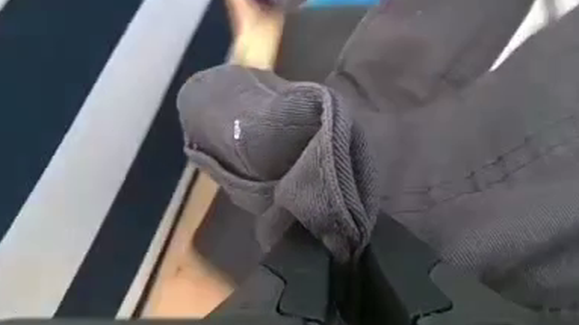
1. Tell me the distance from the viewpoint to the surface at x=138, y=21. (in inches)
It's roughly 10.3 inches from the lens.
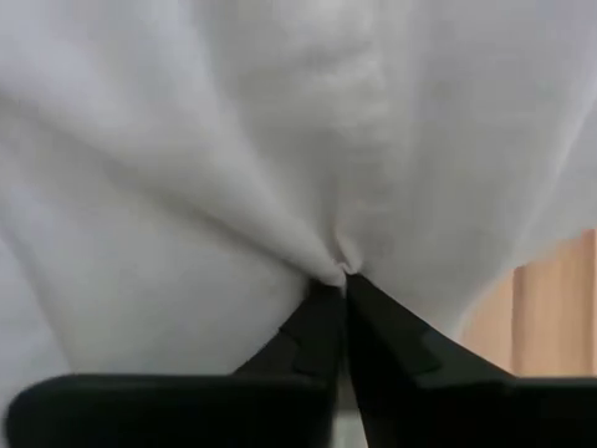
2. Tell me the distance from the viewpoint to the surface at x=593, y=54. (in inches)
It's roughly 5.0 inches from the lens.
